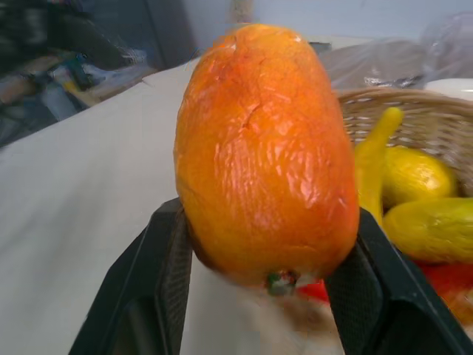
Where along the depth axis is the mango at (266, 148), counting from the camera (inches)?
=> From the viewpoint of this photo, the mango at (266, 148) is 2.5 in away.
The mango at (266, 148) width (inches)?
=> The width across the mango at (266, 148) works out to 1.8 in.
